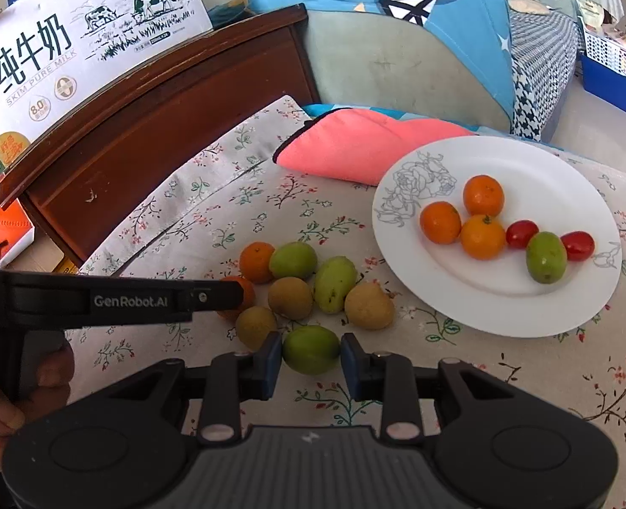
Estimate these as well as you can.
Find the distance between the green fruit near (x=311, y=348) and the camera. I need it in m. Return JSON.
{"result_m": 0.130}
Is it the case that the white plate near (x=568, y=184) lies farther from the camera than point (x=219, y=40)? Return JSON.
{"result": false}
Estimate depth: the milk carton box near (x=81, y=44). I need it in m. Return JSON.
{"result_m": 0.245}
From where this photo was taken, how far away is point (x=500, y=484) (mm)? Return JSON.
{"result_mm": 36}
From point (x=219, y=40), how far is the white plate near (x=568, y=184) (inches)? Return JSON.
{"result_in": 16.4}
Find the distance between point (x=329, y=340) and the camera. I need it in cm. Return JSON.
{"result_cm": 13.4}
